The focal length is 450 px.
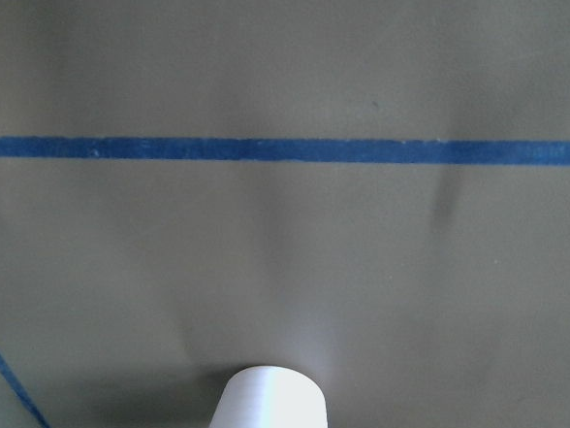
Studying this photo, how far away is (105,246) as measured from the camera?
0.207 metres

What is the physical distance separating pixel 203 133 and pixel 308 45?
5.0 centimetres

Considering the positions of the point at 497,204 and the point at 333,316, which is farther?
the point at 333,316

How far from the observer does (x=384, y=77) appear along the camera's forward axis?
144 millimetres

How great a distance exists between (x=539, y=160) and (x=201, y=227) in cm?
13.2

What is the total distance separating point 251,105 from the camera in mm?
156

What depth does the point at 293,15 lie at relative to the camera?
0.446ft

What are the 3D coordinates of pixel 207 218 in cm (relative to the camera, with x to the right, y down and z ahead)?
(-3.3, 0.2, 19.0)

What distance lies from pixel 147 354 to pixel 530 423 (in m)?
0.220

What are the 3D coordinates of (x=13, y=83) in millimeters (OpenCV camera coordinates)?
(-99, -47, 162)

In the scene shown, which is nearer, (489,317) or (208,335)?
(489,317)

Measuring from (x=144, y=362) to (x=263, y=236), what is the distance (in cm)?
12.6

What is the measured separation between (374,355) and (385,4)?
6.67 inches

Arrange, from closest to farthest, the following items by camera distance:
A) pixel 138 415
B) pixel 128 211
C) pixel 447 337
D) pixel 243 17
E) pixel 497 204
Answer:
pixel 243 17 < pixel 497 204 < pixel 128 211 < pixel 447 337 < pixel 138 415

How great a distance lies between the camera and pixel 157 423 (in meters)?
0.305

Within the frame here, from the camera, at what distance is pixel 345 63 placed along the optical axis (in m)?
0.143

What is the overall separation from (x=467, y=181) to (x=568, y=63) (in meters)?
0.049

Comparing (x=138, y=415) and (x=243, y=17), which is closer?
(x=243, y=17)

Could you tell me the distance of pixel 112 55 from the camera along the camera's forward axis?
0.151 metres

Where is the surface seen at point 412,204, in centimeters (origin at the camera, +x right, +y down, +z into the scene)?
(4.9, -0.4, 17.3)

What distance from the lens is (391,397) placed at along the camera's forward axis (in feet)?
0.830

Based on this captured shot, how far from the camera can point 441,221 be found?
0.176 metres

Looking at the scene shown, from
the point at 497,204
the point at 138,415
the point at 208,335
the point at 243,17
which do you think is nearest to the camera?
the point at 243,17
